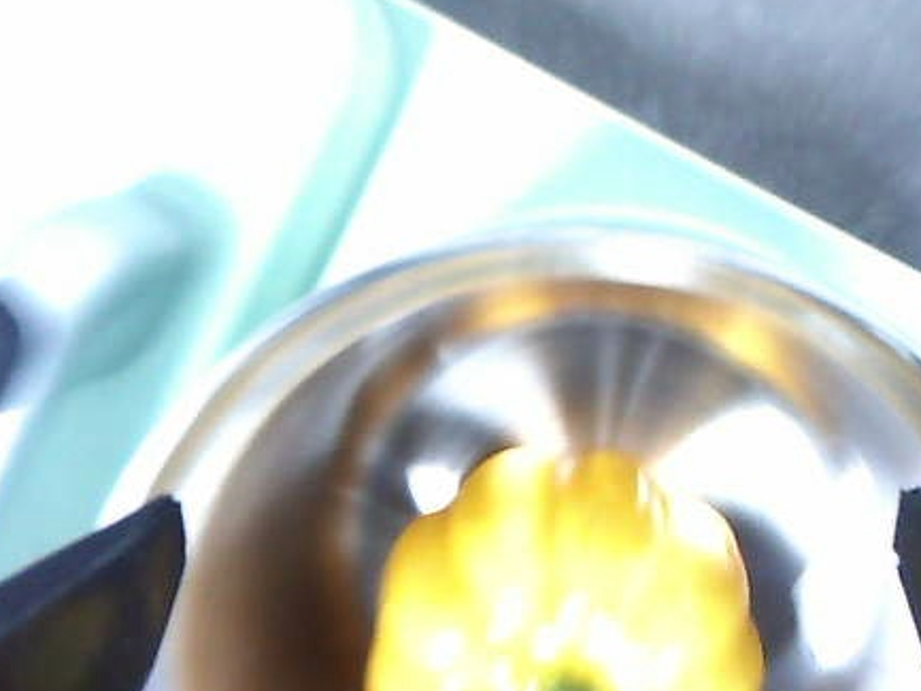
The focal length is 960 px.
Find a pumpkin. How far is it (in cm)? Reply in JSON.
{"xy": [566, 636], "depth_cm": 17.3}
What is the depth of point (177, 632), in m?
0.156
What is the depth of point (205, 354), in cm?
21.2
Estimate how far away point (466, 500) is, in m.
0.185
